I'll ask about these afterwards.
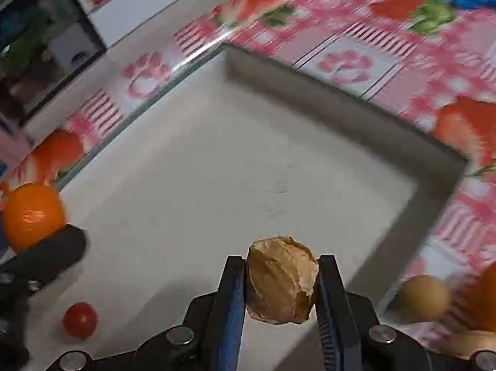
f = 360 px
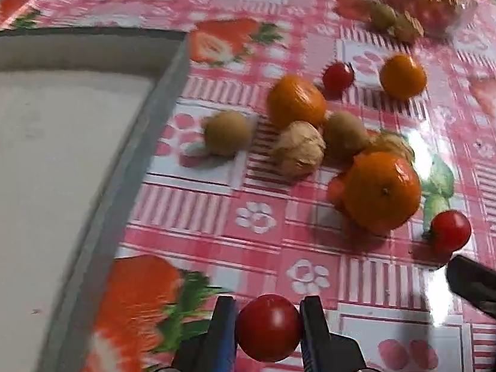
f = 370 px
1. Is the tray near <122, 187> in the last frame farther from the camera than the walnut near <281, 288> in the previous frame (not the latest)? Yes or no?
yes
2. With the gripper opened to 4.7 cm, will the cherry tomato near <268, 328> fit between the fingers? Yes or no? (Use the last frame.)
yes
